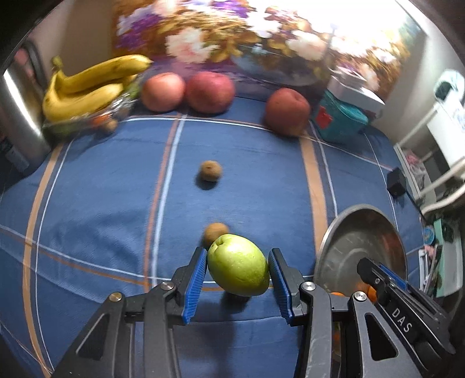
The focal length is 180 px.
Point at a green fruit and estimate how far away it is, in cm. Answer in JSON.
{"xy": [237, 269], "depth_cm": 10.0}
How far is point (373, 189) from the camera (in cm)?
28.0
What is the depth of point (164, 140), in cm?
22.5
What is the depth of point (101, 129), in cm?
20.1
